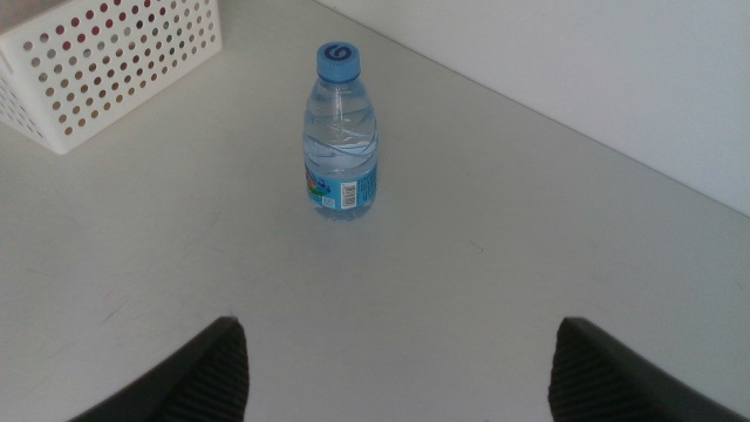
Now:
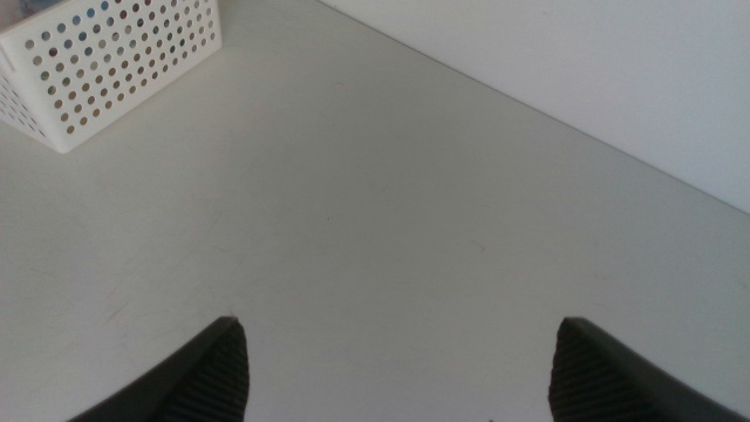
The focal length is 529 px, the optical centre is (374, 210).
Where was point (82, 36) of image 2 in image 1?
[81, 38]
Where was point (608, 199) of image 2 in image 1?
[608, 200]
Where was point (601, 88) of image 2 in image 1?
[600, 88]
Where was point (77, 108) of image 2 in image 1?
[76, 109]
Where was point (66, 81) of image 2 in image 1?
[64, 83]
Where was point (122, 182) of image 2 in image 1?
[120, 183]
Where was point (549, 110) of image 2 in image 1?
[547, 111]
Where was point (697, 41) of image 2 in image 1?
[696, 41]
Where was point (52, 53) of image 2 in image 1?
[50, 55]
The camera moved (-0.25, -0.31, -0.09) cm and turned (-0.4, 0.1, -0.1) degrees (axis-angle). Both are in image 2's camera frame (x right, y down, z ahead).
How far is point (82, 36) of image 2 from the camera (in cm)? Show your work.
In image 1: (81, 38)
Lens distortion: small
Corrected for the turn = (81, 38) rotated by (0.4, -0.1, 0.1) degrees = (79, 33)
Shift in x = 79 - 82 = -3 px, too small to triangulate
Depth by eye ~ 48.0 cm
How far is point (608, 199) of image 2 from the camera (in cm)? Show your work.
In image 1: (608, 200)
Lens distortion: small
Corrected for the turn = (608, 200) rotated by (0.4, -0.1, 0.1) degrees = (607, 197)
Shift in y = 197 - 199 = -2 px, too small to triangulate
Depth by eye ~ 54.2 cm
